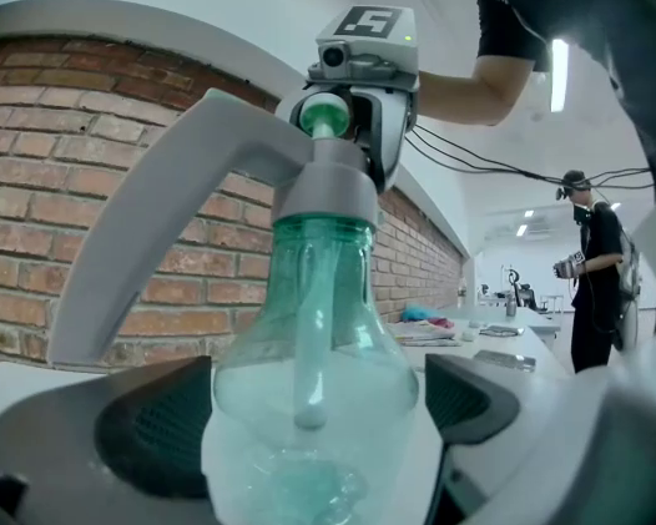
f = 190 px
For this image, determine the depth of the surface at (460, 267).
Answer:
241.5 centimeters, roughly.
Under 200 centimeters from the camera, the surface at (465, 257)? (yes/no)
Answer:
no
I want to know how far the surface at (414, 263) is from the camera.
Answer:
I'd say 106.2 centimeters.
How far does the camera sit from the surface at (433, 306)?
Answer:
It's 134.3 centimeters away.
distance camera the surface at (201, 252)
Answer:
32.0 centimeters from the camera.
